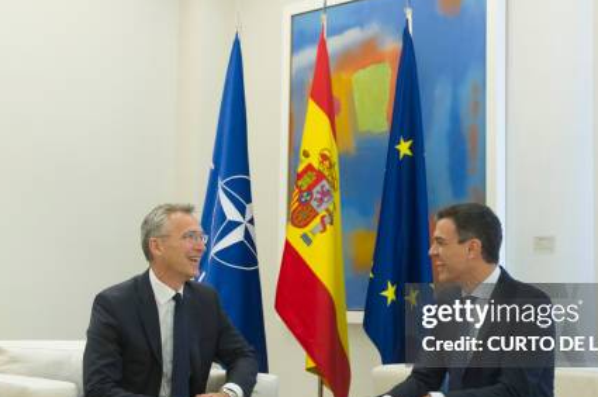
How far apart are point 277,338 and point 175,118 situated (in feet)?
4.59

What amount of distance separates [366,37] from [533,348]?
249cm

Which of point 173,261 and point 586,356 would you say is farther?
point 586,356

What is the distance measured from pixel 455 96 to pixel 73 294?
222 centimetres

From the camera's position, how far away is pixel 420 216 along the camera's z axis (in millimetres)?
4397

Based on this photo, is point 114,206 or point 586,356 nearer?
point 586,356

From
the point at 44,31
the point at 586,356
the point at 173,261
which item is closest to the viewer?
the point at 173,261

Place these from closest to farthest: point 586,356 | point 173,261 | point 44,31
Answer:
point 173,261, point 586,356, point 44,31

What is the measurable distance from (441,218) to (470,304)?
305 millimetres

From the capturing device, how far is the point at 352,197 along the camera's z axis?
511cm

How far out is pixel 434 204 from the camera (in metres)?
4.73

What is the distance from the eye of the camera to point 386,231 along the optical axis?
442 centimetres

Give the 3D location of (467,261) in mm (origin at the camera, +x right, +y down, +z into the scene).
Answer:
(547, 202, 3300)

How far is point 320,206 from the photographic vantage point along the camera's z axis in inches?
177

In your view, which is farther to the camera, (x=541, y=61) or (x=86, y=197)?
(x=86, y=197)

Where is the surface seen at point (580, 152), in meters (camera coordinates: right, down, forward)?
(1.19, -0.19, 4.31)

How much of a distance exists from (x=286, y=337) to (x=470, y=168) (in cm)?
149

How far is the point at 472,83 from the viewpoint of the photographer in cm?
463

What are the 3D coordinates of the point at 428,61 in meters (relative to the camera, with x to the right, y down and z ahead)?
(0.61, -0.64, 4.82)

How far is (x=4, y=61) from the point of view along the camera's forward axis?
5176 millimetres

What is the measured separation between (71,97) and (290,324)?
1.87m

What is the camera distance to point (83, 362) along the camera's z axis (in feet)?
10.6

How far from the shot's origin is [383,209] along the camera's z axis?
4457mm
